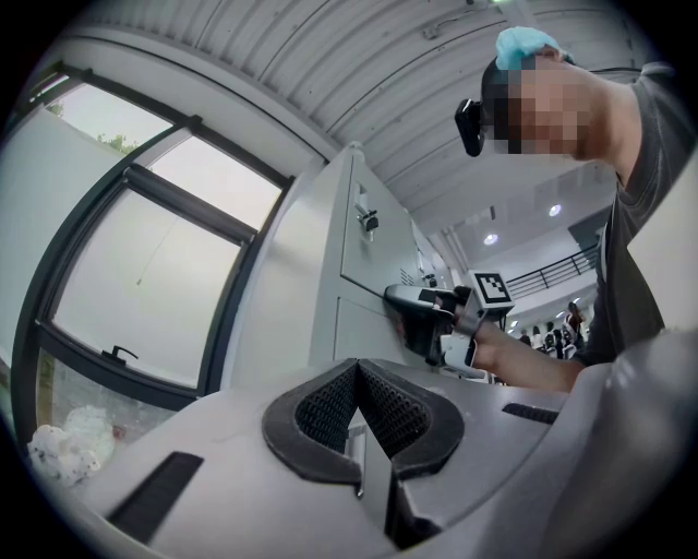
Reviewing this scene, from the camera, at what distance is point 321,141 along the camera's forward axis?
3.364 feet

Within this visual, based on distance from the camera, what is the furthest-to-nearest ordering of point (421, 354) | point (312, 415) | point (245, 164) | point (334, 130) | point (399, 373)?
point (334, 130) > point (245, 164) > point (421, 354) > point (399, 373) > point (312, 415)

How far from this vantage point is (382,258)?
1.040 feet

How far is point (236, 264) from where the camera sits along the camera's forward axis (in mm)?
727

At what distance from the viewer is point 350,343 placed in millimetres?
187

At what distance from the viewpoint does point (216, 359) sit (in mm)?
507

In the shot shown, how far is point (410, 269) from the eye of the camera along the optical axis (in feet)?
1.364

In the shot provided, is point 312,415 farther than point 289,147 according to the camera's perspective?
No

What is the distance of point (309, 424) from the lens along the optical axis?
5.8cm

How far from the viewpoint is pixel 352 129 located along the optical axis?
1090 mm

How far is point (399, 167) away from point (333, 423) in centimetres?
177.8

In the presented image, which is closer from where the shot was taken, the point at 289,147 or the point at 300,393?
the point at 300,393

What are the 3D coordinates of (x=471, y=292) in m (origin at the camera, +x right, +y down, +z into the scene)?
(0.160, 0.017, 0.197)

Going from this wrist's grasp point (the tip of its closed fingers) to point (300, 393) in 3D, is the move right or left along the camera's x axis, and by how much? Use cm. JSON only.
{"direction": "left", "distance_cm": 3.2}

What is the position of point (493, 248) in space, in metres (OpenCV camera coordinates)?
(4.776, -1.063, 4.621)

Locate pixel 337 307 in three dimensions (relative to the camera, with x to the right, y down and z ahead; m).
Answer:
(-0.019, 0.033, 0.192)

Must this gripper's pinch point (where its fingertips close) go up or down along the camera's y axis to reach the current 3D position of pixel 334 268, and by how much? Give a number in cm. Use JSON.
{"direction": "up", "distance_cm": 6.8}

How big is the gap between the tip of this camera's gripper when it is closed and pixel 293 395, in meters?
0.060

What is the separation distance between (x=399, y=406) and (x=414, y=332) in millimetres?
209

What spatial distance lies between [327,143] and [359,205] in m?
1.173

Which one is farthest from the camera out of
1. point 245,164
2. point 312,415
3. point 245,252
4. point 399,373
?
point 245,164

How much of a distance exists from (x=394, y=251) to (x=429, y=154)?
4.871 ft

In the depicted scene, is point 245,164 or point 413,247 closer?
point 413,247

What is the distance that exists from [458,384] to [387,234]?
35.2 centimetres

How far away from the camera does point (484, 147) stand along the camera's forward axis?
1.031 meters

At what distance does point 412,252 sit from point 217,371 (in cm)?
83.9

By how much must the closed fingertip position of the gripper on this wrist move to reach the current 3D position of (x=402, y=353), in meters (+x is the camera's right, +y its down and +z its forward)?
(0.077, 0.073, 0.154)
